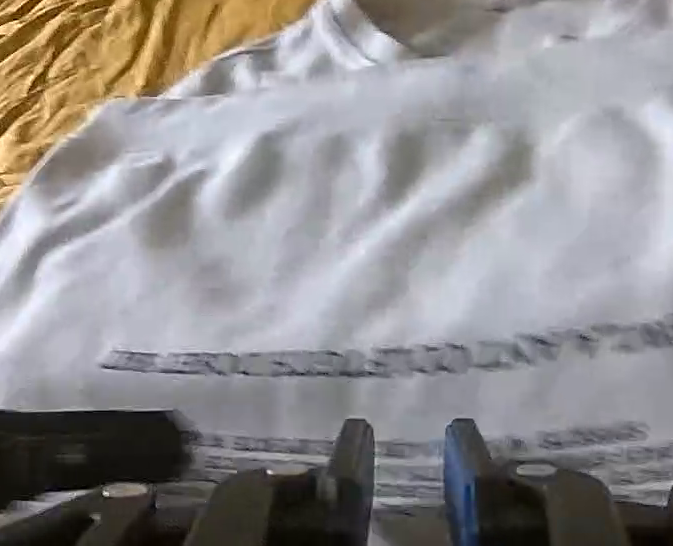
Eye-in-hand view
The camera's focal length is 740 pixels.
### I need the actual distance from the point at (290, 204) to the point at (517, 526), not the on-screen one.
The real-world distance between the point at (290, 204) and the point at (517, 526) is approximately 20.6 centimetres.

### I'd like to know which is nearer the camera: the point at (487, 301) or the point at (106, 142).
Between the point at (106, 142) and the point at (487, 301), the nearer to the camera turns out to be the point at (487, 301).

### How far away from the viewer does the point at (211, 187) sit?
The point at (211, 187) appears at a camera distance of 30.7 centimetres.

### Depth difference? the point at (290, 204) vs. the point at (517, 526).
Taking the point at (517, 526) as the reference, the point at (290, 204) is farther away by 19.4 centimetres.

